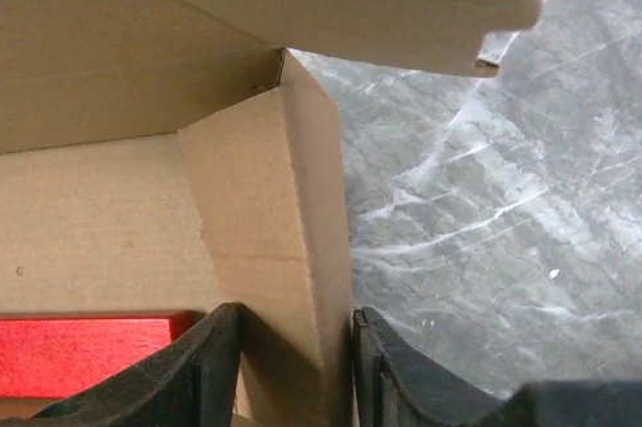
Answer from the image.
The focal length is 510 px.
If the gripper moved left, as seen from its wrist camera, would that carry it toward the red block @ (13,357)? yes
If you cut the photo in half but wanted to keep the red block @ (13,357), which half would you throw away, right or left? right
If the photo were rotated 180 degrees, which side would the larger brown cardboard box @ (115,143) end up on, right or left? right
